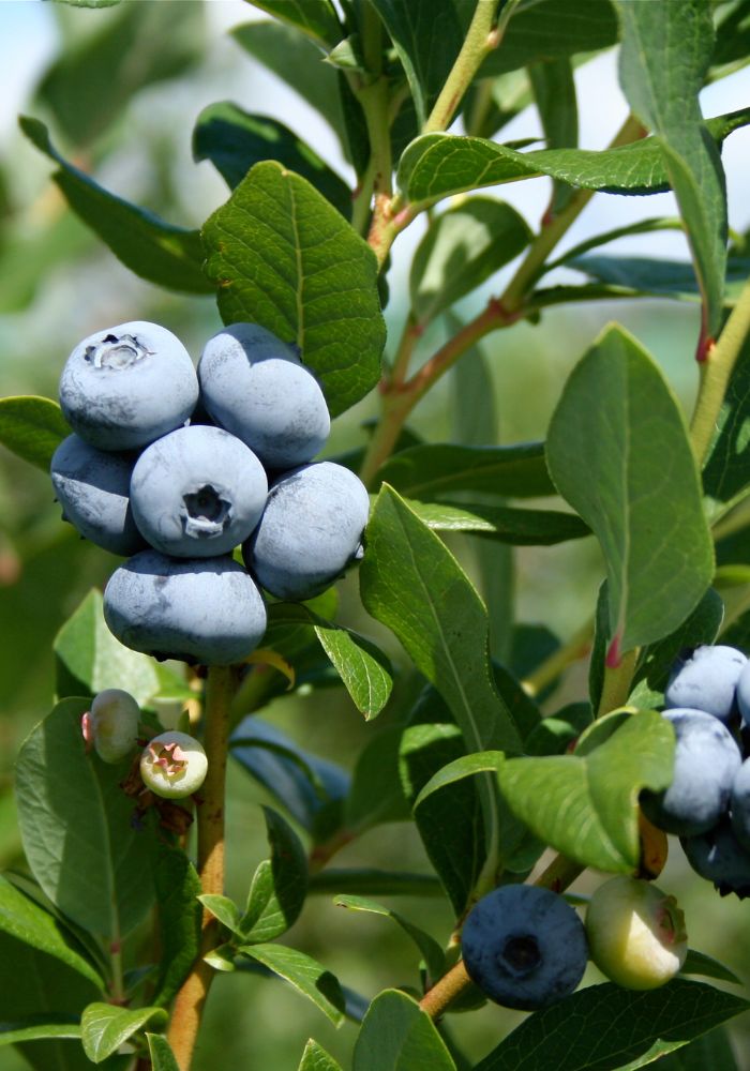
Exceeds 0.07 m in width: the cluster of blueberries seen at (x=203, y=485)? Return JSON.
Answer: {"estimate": false}
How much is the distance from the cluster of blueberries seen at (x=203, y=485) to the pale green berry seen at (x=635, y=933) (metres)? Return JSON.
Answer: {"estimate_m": 0.071}
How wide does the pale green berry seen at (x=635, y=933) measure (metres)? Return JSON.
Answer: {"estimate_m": 0.012}
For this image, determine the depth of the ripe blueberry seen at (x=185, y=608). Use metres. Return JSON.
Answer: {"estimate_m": 0.217}
